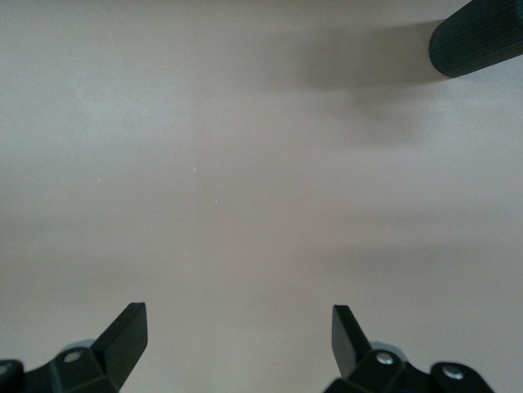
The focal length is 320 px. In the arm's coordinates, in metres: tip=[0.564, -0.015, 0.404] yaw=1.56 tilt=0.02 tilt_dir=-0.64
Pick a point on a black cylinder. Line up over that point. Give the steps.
Black cylinder: at (482, 36)
Going straight down, the gripper lands at: (257, 201)
Gap right in the image ≈ 0.281 m
Gap up in the image ≈ 0.223 m
Image right, in the arm's axes = (cos(yaw), sin(yaw)) = (cos(1.56), sin(1.56)) = (0.011, 1.000)
Image up, in the arm's axes = (-sin(yaw), cos(yaw)) = (-1.000, 0.011)
Move = gap right * image right + gap up * image up = 0.281 * (0.011, 1.000) + 0.223 * (-1.000, 0.011) = (-0.220, 0.283) m
Target = tip + move = (0.564, -0.015) + (-0.220, 0.283) = (0.344, 0.268) m
Distance to move = sqrt((-0.220)^2 + 0.283^2) = 0.358 m
Lined up before the move (within 0.02 m)? 0.358 >= 0.02, so no
